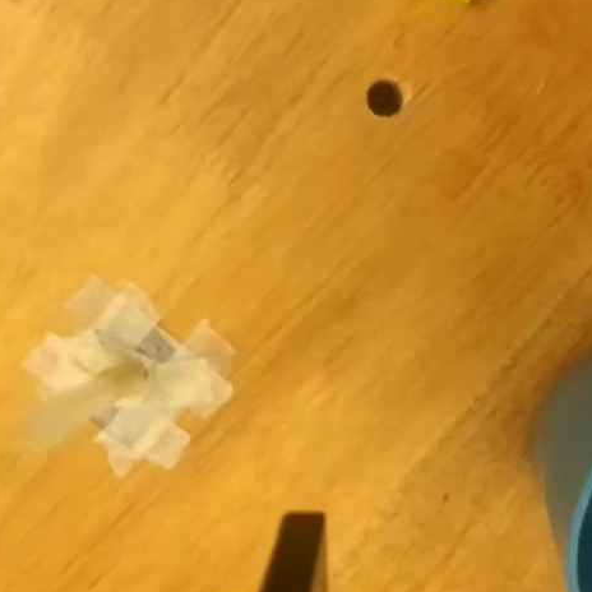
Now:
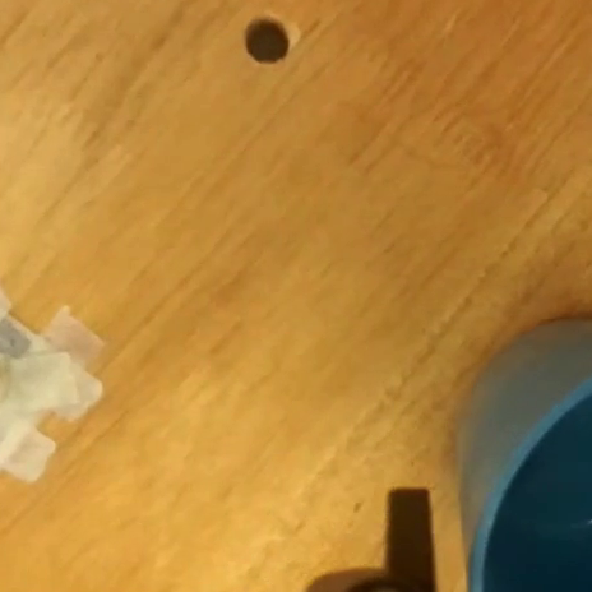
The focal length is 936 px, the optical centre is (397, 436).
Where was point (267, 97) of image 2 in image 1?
[383, 145]
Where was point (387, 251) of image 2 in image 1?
[479, 277]
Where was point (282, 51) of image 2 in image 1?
[397, 107]
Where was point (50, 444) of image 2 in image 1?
[185, 437]
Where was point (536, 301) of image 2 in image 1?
out of view
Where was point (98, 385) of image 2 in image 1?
[229, 387]
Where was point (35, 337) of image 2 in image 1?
[178, 345]
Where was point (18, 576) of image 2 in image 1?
[151, 550]
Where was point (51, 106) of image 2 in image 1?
[202, 151]
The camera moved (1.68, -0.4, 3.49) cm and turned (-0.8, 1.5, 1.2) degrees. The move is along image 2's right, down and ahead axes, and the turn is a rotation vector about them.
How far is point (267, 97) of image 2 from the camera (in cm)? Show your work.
Same point in image 1: (383, 145)
Lens distortion: small
Without the rotation = (383, 145) rotated by (0.8, -1.5, -1.2) degrees = (352, 131)
Parallax in x = 352 − 267 = 85 px
Pixels from centre = 352 − 397 = -45 px
Depth = (focal length × move right − pixels from centre × move ahead) / parallax = (936 × 1.68 − (-45) × 3.49) / 85 = (1572.48 − (-157.05)) / 85 = 1729.53 / 85 = 20.3 cm
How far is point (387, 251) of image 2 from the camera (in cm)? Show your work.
Same point in image 1: (479, 277)
Lens distortion: small
Without the rotation = (479, 277) rotated by (0.8, -1.5, -1.2) degrees = (451, 262)
Parallax in x = 451 − 387 = 64 px
Pixels from centre = 451 − 397 = 54 px
Depth = (focal length × move right − pixels from centre × move ahead) / parallax = (936 × 1.68 − 54 × 3.49) / 64 = (1572.48 − 188.46) / 64 = 1384.02 / 64 = 21.6 cm
